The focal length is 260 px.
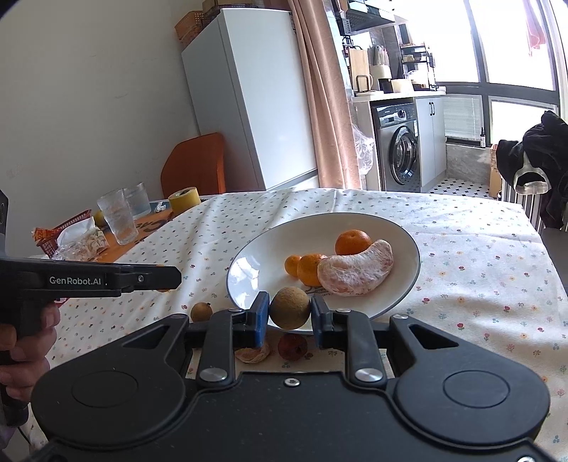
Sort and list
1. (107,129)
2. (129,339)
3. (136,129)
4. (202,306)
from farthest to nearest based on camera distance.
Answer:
(136,129)
(107,129)
(202,306)
(129,339)

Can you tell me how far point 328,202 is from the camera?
0.501 meters

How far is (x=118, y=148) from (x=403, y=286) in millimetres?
1451

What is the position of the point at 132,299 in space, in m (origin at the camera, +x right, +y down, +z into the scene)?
(-0.240, 0.097, 0.339)

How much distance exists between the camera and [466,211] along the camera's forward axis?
0.368m

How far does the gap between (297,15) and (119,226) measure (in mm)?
1221

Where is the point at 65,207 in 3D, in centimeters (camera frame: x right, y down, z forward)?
(-116.9, -13.7, 98.6)

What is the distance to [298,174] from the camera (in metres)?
1.259

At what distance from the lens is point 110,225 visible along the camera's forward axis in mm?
530

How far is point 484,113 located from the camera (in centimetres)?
187.4

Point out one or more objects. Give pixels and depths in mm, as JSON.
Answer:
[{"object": "brown round fruit", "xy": [289, 307], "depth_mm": 127}, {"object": "peeled segment", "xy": [355, 272], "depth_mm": 257}]

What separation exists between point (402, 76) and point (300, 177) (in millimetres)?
2040

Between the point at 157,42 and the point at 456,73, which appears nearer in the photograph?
the point at 157,42

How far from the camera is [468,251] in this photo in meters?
0.279

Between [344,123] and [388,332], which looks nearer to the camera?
[388,332]

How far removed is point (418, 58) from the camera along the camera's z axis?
6.615 ft

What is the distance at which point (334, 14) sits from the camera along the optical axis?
3.971 feet

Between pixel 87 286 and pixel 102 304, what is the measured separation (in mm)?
315
